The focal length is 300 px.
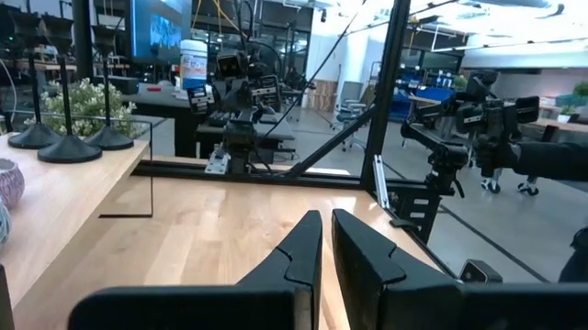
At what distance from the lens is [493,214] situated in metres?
3.06

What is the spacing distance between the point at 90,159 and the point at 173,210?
0.23m

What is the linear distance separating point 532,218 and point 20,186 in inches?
155.34

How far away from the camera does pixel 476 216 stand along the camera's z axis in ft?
9.67

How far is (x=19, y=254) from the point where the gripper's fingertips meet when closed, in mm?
216

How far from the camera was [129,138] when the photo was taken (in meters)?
0.47

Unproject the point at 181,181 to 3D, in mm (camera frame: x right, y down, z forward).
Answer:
(-283, 34, 728)

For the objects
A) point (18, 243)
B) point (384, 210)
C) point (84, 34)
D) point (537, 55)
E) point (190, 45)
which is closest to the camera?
point (18, 243)

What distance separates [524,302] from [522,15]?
20.085 feet

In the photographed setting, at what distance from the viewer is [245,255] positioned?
0.47m

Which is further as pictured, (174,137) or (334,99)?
(334,99)

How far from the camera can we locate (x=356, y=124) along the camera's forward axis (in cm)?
78.1

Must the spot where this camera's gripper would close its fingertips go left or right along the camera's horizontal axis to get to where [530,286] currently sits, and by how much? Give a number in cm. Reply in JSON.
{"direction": "right", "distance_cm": 1.8}

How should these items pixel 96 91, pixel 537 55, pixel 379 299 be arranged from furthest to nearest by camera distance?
pixel 537 55 > pixel 96 91 > pixel 379 299

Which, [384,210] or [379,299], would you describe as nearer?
[379,299]

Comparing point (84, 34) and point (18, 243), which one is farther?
point (84, 34)

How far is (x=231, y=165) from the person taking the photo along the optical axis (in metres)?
0.78

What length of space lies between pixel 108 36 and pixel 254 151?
1.390 feet

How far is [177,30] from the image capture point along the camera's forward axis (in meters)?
1.26

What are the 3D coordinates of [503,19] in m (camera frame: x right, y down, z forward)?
(3.244, -2.337, 4.617)

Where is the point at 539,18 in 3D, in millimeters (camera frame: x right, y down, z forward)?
(3684, -2266, 4456)

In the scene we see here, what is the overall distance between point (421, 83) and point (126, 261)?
18.166 ft

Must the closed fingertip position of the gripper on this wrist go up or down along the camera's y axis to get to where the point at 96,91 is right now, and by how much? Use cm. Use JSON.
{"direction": "up", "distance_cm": 17.5}

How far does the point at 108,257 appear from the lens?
429 millimetres

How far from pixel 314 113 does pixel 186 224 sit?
483.2cm

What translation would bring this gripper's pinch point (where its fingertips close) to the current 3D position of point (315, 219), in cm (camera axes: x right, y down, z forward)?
(-0.4, -0.3, -1.4)

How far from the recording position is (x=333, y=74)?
505.7 cm
